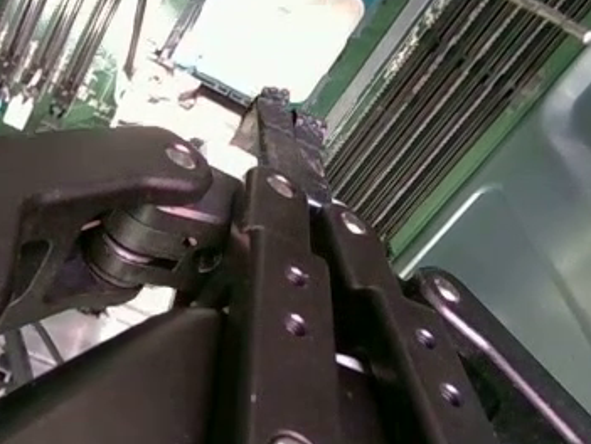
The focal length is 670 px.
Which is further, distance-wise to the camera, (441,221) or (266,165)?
(441,221)

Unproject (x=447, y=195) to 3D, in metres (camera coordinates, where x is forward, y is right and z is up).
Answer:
(0.247, 0.054, 0.010)

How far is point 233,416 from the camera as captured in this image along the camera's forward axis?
6.7 centimetres

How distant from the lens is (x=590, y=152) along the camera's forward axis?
20.4cm

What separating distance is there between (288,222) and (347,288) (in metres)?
0.014

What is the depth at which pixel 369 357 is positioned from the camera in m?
0.098

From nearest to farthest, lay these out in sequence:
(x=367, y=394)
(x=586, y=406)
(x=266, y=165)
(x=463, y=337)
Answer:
(x=367, y=394) < (x=463, y=337) < (x=266, y=165) < (x=586, y=406)

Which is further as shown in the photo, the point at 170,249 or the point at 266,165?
the point at 266,165

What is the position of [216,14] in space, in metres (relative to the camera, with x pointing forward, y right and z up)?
(0.195, -0.024, 0.062)

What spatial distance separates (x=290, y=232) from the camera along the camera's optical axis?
0.353 feet

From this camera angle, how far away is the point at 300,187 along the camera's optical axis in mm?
129

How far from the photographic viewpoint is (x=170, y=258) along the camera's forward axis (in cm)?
11.0

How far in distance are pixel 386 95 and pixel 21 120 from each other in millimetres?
117

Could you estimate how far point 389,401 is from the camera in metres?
0.089

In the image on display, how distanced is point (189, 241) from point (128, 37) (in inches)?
4.57

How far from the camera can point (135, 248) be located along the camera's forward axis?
107 millimetres

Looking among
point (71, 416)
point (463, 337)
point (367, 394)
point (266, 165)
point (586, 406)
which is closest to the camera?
point (71, 416)

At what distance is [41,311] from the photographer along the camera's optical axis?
0.098 metres

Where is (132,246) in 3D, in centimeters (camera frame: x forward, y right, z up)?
(10.7, -2.6, -0.4)

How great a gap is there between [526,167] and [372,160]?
4.9cm

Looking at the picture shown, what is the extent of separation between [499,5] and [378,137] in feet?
0.182

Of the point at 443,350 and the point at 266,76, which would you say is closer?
the point at 443,350

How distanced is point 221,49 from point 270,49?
0.015 m
